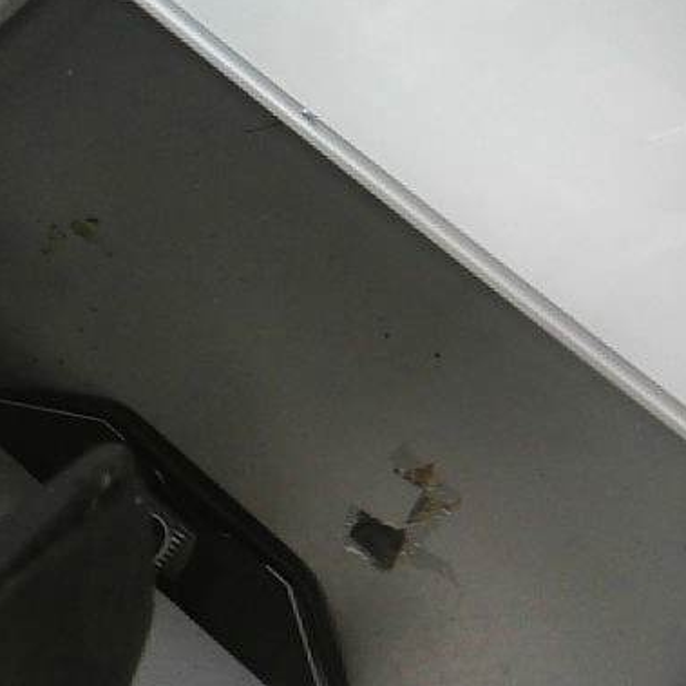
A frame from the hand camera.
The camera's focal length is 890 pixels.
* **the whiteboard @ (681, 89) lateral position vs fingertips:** Right by 9.4 cm
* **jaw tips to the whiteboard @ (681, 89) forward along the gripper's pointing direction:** 25.1 cm
